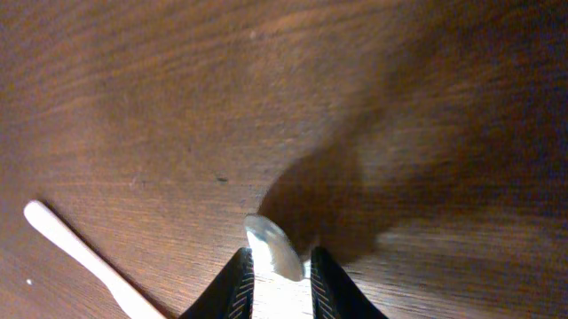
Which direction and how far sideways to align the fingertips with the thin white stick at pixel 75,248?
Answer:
About 5.5 inches to the left.
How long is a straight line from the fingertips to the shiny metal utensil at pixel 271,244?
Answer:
Close to 0.3 inches.
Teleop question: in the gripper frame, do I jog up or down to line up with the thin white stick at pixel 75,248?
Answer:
It's down.
